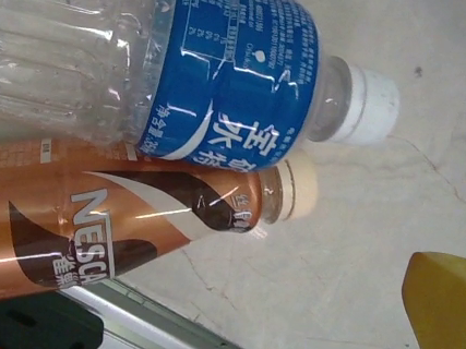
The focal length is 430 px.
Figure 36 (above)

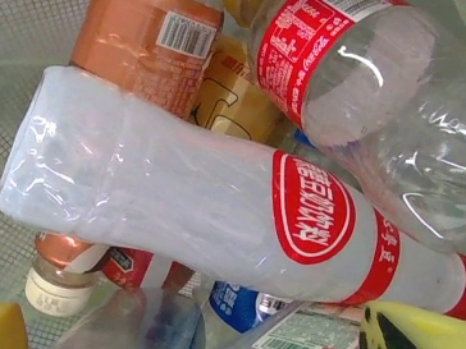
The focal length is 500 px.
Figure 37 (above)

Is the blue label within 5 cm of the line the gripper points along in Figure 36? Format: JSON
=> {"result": true}
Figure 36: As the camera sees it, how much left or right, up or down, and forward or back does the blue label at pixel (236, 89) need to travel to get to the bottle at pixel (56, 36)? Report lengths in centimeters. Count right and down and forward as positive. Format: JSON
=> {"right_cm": -6.6, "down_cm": -2.4, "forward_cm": 5.1}
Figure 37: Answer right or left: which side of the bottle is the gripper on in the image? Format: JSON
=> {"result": "left"}
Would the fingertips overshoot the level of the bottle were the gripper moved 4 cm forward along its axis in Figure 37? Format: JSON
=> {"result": false}
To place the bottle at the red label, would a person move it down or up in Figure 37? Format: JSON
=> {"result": "down"}
